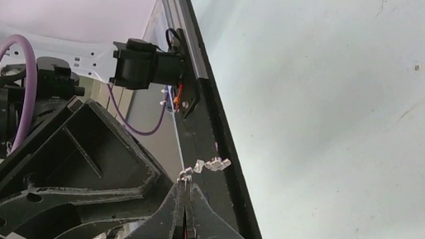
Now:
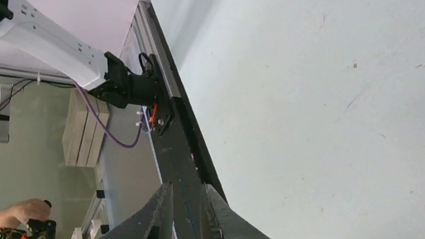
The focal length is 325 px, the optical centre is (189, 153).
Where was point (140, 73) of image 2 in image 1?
[166, 49]
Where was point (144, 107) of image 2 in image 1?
[169, 86]
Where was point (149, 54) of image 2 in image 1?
[176, 28]
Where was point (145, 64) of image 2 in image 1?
[172, 39]
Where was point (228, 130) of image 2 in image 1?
[257, 123]
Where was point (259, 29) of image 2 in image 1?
[300, 11]
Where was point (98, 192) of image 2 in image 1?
hidden
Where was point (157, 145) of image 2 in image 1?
[180, 128]
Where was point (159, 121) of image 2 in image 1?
[184, 104]
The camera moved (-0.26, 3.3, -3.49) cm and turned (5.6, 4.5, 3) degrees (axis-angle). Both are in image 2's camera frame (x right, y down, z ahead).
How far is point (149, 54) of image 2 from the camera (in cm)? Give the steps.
In image 1: (176, 28)
Lens distortion: small
Corrected for the turn = (176, 28) rotated by (-5.6, -4.5, -3) degrees = (146, 64)
Disparity in y = 64 − 54 = 10 px
Pixels from centre = 64 − 153 = -89 px
Depth = (focal length × move down − pixels from centre × move ahead) ÷ disparity = (325 × 3.3 − (-89) × (-3.49)) ÷ 10 = (1072.5 − 310.61) ÷ 10 = 761.89 ÷ 10 = 76.2 cm
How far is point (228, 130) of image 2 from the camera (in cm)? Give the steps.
In image 1: (257, 123)
Lens distortion: small
Corrected for the turn = (257, 123) rotated by (-5.6, -4.5, -3) degrees = (230, 152)
Disparity in y = 152 − 130 = 22 px
Pixels from centre = 152 − 153 = -1 px
Depth = (focal length × move down − pixels from centre × move ahead) ÷ disparity = (325 × 3.3 − (-1) × (-3.49)) ÷ 22 = (1072.5 − 3.49) ÷ 22 = 1069.01 ÷ 22 = 48.6 cm
